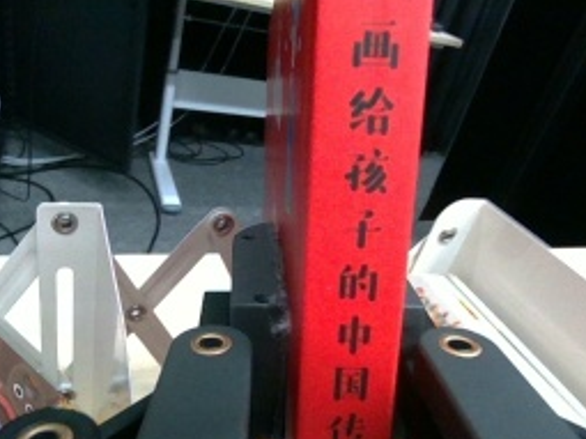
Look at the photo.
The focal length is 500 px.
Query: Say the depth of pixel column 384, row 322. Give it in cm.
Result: ~6.4 cm.
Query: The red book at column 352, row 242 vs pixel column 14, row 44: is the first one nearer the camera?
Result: Yep.
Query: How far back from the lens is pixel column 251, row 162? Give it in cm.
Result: ~231.5 cm.
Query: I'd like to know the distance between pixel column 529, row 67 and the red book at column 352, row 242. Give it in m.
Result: ~1.702 m.
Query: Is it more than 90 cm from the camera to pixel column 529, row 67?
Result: Yep.
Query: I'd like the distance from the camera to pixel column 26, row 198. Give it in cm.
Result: ~158.3 cm.
